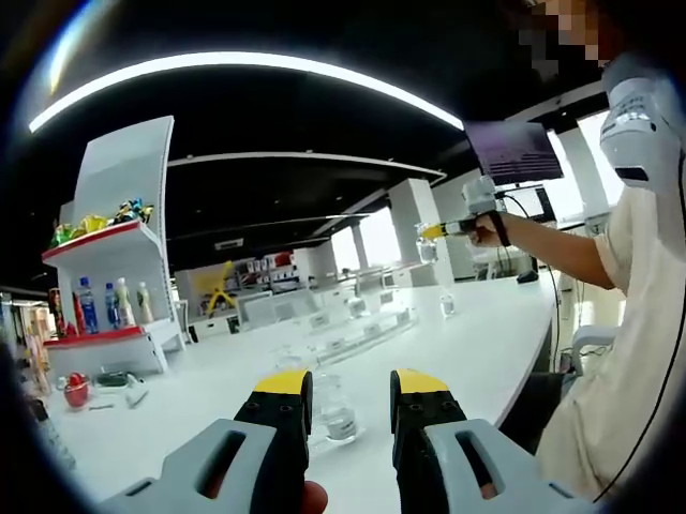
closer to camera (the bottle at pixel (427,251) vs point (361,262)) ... the bottle at pixel (427,251)
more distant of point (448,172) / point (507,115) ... point (448,172)
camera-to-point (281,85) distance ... 6.0 feet
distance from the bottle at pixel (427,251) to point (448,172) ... 18.1 feet
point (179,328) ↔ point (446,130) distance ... 14.3 feet
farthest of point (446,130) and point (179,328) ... point (446,130)
